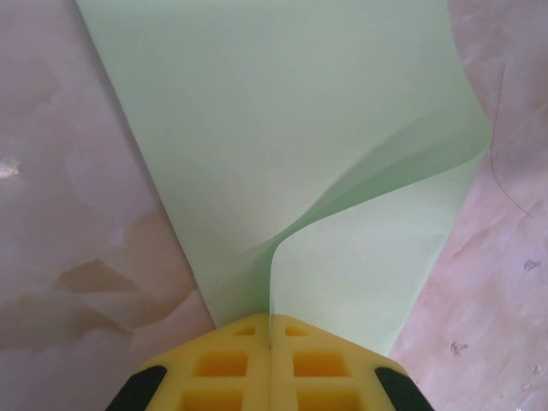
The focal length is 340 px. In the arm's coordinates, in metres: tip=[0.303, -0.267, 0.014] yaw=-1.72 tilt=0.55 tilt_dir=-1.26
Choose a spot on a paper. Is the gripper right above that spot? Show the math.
Paper: at (282, 128)
Where the gripper would land: (268, 328)
Error right in the image ≈ 0.004 m
Error up in the image ≈ 0.055 m
Image right, in the arm's axes = (cos(yaw), sin(yaw)) = (cos(-1.72), sin(-1.72)) = (-0.149, -0.989)
Image up, in the arm's axes = (-sin(yaw), cos(yaw)) = (0.989, -0.149)
Move = error right * image right + error up * image up = 0.004 * (-0.149, -0.989) + 0.055 * (0.989, -0.149) = (0.054, -0.012) m
Target = tip + move = (0.303, -0.267) + (0.054, -0.012) = (0.357, -0.279) m
Length of the move = sqrt(0.054^2 + (-0.012)^2) = 0.055 m
Lined up (within 0.02 m)? 0.055 >= 0.02, so no
